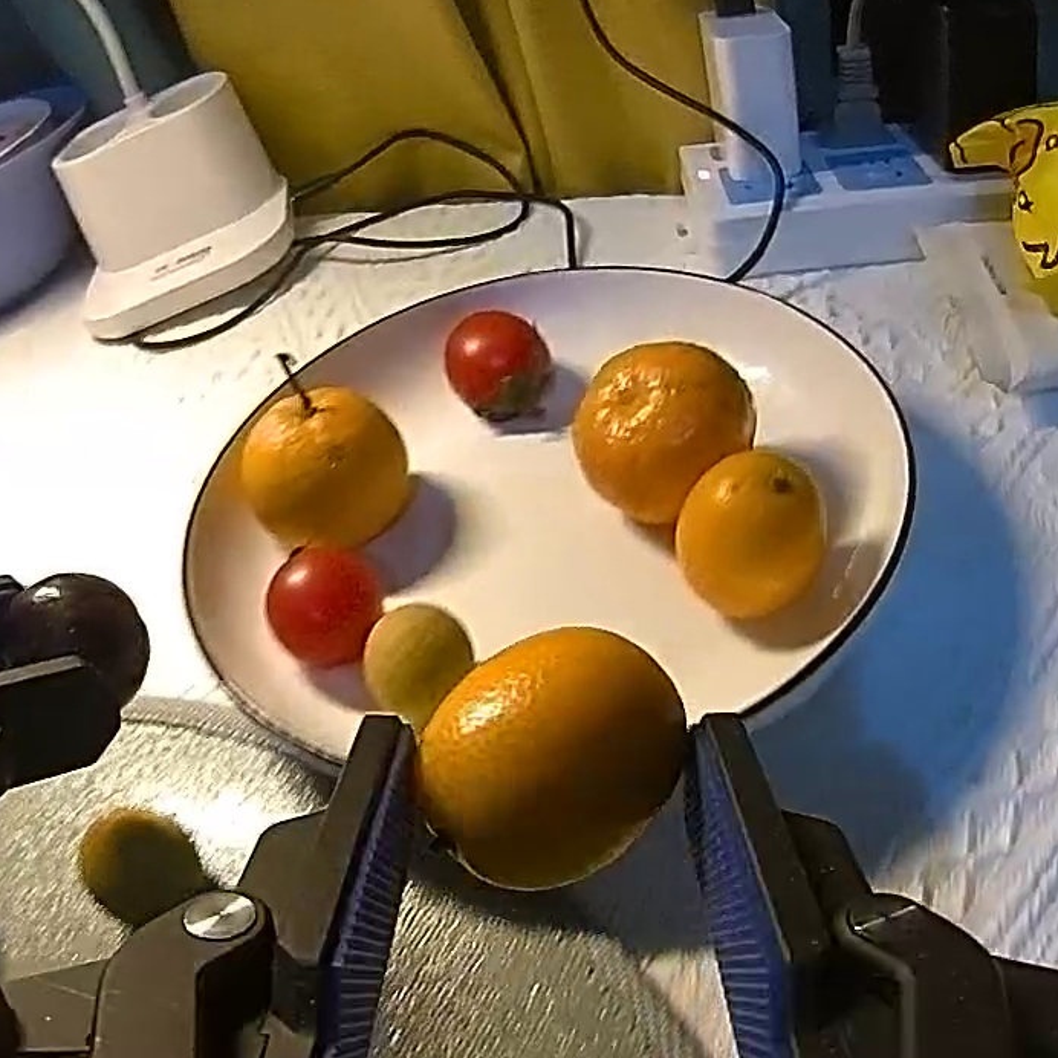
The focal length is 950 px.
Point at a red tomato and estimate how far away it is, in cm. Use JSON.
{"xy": [327, 592], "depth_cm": 20.6}
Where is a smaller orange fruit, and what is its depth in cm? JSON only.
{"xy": [752, 523], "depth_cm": 18.7}
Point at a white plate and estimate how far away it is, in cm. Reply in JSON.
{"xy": [505, 537], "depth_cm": 24.0}
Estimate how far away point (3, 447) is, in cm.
32.6
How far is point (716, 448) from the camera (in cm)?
21.0
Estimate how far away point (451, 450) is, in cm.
26.8
